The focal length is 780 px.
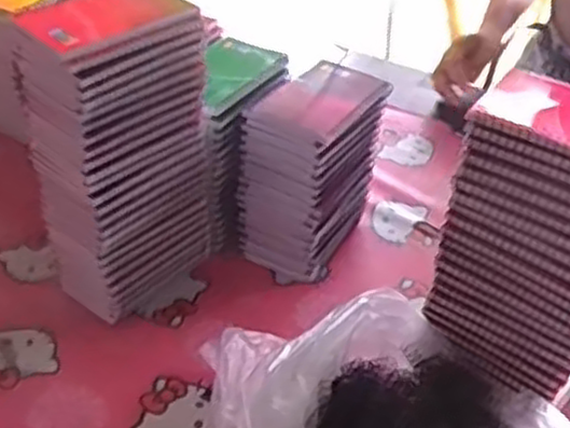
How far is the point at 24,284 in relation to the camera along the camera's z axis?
792 mm

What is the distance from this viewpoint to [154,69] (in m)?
0.645

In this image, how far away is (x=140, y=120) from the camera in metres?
0.662

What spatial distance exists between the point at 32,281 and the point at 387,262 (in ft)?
1.234

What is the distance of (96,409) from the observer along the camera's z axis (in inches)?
26.30

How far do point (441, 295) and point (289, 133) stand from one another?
223 mm

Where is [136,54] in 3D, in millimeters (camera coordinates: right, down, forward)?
(-117, -124, 624)

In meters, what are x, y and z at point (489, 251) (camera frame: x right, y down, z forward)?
(0.157, 0.030, 0.604)

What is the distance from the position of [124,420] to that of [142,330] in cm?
11.1

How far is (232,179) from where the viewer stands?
2.607 feet

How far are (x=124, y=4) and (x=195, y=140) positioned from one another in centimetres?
13.4

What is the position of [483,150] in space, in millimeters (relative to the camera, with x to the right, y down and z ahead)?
(138, -44, 555)

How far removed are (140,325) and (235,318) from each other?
0.093m

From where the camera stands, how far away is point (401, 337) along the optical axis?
0.679 meters

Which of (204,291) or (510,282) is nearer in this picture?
(510,282)

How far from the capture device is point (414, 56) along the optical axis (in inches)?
70.90

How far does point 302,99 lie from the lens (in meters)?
0.762

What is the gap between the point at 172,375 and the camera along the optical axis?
70.8cm

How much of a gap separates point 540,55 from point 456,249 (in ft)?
2.358
